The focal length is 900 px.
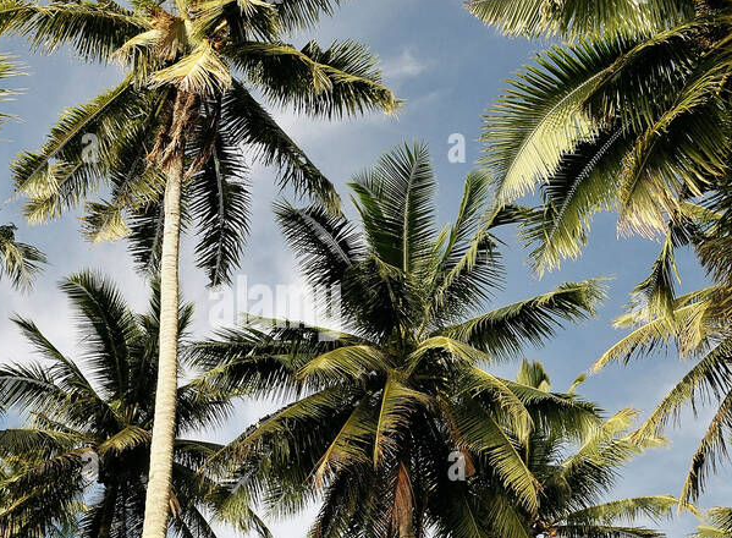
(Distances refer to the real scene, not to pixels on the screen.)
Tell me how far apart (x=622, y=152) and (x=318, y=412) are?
7.18m

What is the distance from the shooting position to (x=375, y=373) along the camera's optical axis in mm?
17693

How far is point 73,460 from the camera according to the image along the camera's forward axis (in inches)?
722

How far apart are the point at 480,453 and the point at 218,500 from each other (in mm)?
5362

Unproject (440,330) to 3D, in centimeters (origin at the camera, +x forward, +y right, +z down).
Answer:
(1878, 149, 130)

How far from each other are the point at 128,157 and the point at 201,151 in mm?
1542

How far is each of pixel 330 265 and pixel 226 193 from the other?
2918 mm

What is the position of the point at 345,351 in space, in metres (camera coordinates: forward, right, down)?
(16.24, -0.40, 1.50)

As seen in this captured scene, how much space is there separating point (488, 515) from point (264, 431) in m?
4.78

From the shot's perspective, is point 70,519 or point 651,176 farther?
point 70,519

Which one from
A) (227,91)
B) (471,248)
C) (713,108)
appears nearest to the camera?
(713,108)

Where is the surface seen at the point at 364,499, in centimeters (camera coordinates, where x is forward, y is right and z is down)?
(1741, -4, 451)

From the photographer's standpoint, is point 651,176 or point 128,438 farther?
point 128,438

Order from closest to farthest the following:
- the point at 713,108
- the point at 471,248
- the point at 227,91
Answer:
the point at 713,108, the point at 227,91, the point at 471,248

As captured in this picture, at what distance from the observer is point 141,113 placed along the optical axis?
16128mm

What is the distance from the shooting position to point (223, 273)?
55.3 ft

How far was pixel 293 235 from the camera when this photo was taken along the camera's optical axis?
1845cm

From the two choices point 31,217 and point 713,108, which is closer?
point 713,108

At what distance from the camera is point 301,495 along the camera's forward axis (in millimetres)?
17744

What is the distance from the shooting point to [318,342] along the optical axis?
18.2 metres

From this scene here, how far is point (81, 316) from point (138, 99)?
229 inches

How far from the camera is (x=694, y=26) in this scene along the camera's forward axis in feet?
40.9

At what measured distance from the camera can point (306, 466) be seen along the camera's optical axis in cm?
1762
